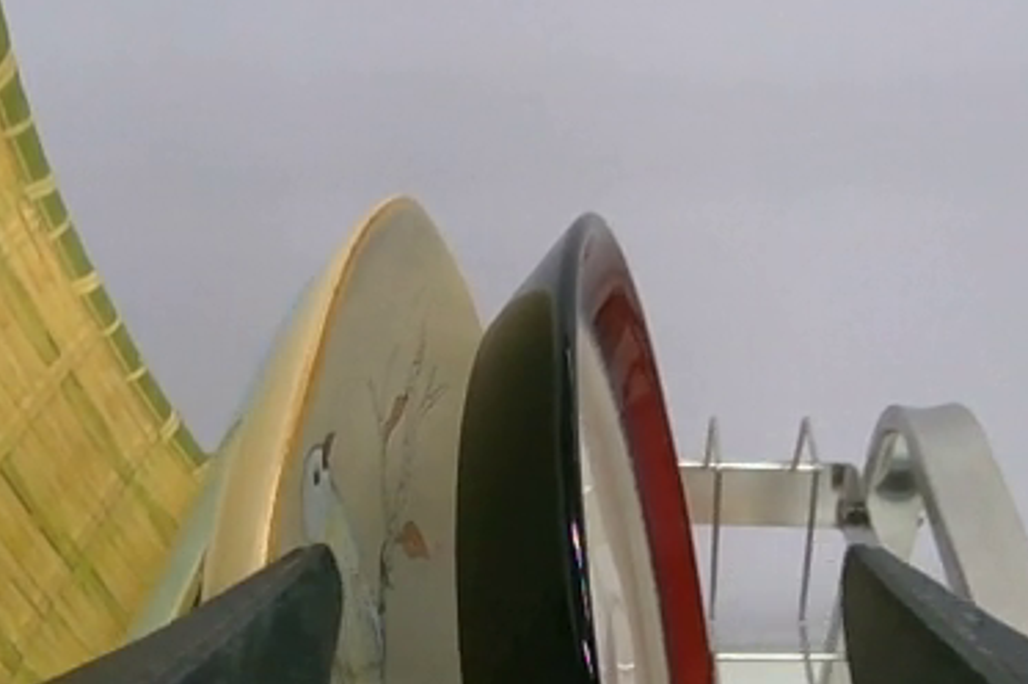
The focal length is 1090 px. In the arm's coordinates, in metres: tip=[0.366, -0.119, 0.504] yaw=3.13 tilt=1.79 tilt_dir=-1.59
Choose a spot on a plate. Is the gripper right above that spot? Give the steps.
Plate: at (585, 652)
Where the gripper would land: (585, 589)
Error right in the picture ≈ 0.000 m
Error up in the picture ≈ -0.007 m
Picture right, in the arm's axes = (cos(yaw), sin(yaw)) = (cos(3.13), sin(3.13)) = (-1.000, 0.012)
Picture up, in the arm's axes = (-sin(yaw), cos(yaw)) = (-0.012, -1.000)
Move = error right × picture right + error up × picture up = 0.000 × (-1.000, 0.012) + (-0.007) × (-0.012, -1.000) = (0.000, 0.007) m
Goal = tip + move = (0.366, -0.119) + (0.000, 0.007) = (0.366, -0.112) m
Length of the move = √(0.000² + 0.007²) = 0.007 m
Lined up (within 0.02 m)? 0.007 < 0.02, so yes
